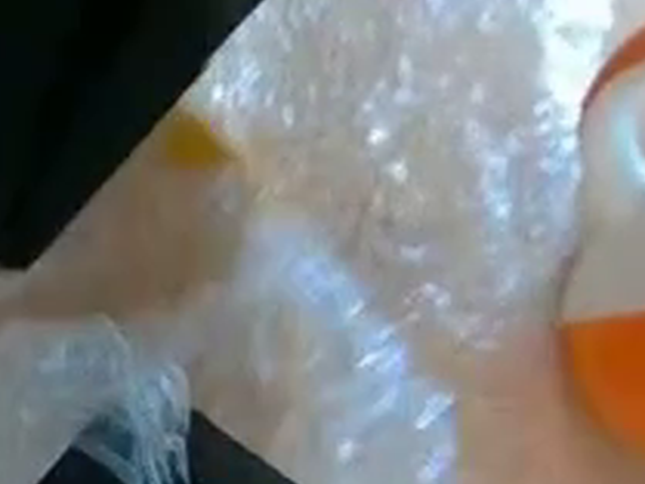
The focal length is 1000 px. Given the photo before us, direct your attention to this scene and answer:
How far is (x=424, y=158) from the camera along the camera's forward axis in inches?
9.14

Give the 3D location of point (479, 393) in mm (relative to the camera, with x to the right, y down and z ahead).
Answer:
(33, 34, 234)

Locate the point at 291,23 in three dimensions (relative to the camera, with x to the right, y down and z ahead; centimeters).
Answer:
(-0.8, -4.7, 22.2)

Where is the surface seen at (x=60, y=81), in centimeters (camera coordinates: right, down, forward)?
(-2.0, -1.2, 7.6)

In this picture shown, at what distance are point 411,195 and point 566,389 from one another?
0.189ft

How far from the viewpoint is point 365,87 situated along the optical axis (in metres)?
0.227

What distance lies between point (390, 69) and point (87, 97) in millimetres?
158

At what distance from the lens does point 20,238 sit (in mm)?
85

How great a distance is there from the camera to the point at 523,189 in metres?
0.242

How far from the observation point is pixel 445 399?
23.0cm

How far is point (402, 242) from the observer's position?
8.99 inches

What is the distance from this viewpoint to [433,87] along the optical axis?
0.769 ft

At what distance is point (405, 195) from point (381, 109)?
0.020m

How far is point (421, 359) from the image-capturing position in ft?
0.749

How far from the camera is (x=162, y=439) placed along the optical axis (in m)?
0.094

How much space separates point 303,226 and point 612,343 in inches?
2.87

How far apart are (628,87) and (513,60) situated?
27mm

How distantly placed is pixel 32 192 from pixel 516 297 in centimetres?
17.2
